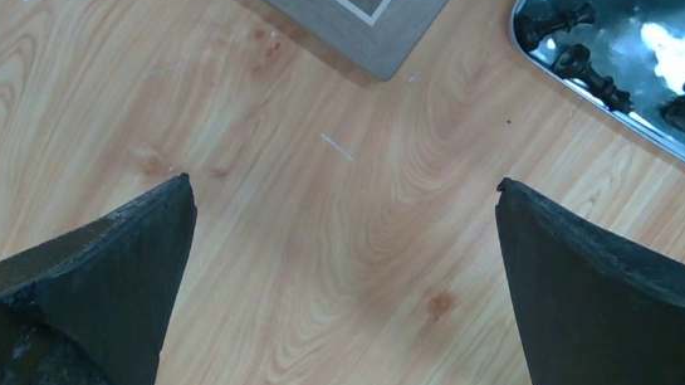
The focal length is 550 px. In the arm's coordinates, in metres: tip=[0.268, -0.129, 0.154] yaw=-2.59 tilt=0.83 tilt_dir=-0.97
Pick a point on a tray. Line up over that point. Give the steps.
Tray: pixel (679, 30)
Going straight down, the gripper lands at: (361, 144)
Error right in the image ≈ 0.166 m
Error up in the image ≈ 0.062 m
Image right, in the arm's axes = (cos(yaw), sin(yaw)) = (cos(-2.59), sin(-2.59)) = (-0.852, -0.524)
Image up, in the arm's axes = (-sin(yaw), cos(yaw)) = (0.524, -0.852)
Move = error right * image right + error up * image up = 0.166 * (-0.852, -0.524) + 0.062 * (0.524, -0.852) = (-0.109, -0.140) m
Target = tip + move = (0.268, -0.129) + (-0.109, -0.140) = (0.159, -0.269) m
Distance to move = sqrt((-0.109)^2 + (-0.140)^2) = 0.177 m
Lined up before moving (within 0.02 m)? 0.177 >= 0.02, so no
